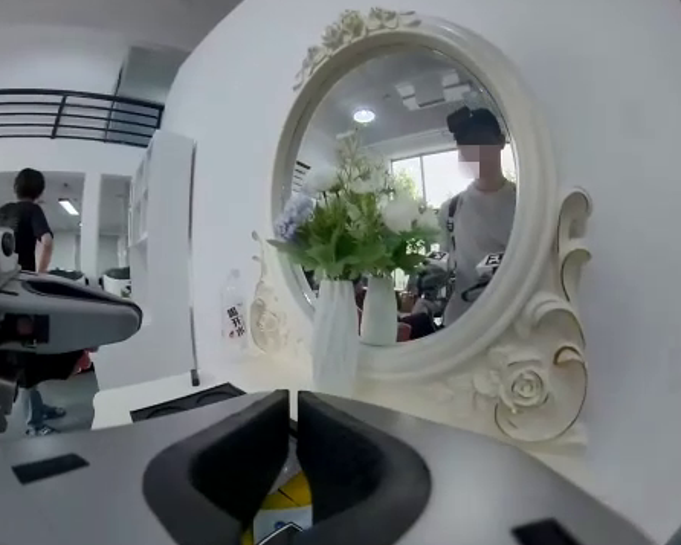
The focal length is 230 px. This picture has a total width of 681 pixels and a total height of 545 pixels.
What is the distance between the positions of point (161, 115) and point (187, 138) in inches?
105.53

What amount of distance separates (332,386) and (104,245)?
3848 mm

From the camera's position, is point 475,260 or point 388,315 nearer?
point 475,260

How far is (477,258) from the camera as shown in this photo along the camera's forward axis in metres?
0.312

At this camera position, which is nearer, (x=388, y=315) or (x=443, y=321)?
(x=443, y=321)

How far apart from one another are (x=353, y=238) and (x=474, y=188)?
201 millimetres

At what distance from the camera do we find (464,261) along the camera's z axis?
1.078 feet

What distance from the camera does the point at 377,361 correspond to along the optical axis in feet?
1.151

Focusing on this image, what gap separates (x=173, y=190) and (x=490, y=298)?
4.821ft

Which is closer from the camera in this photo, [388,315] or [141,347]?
[388,315]

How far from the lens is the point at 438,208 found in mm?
363

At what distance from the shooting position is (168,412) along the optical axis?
273mm

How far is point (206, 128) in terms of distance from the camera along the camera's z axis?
1.022 metres

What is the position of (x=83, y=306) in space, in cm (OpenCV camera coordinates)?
(-16.0, 2.0, 9.0)

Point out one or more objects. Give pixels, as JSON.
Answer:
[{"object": "yellow packet", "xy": [272, 533]}]

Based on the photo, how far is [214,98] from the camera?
0.970m

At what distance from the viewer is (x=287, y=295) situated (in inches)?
18.59

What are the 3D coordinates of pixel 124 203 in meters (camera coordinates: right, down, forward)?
(-3.147, -1.084, 2.446)
